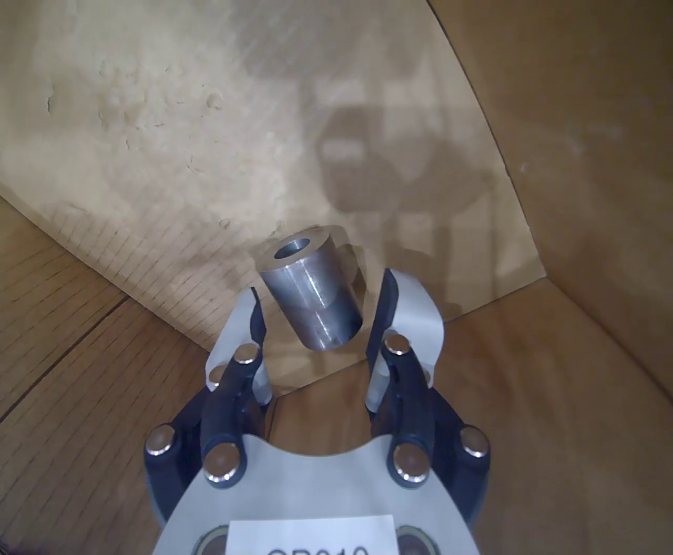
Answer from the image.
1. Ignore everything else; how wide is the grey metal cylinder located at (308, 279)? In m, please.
0.032 meters, roughly.
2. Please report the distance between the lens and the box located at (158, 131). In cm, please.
It's about 11.0 centimeters away.
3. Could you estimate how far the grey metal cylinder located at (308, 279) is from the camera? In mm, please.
The depth is 107 millimeters.
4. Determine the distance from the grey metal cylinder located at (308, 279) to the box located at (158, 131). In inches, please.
Looks like 3.8 inches.
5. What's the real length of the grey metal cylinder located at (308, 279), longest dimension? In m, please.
0.059 meters.
